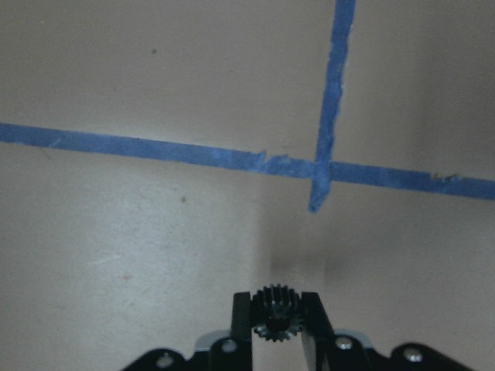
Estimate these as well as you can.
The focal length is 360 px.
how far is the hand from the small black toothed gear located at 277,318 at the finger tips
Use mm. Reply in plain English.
Distance from the fingertips to the small black toothed gear located at 277,318: 10 mm.
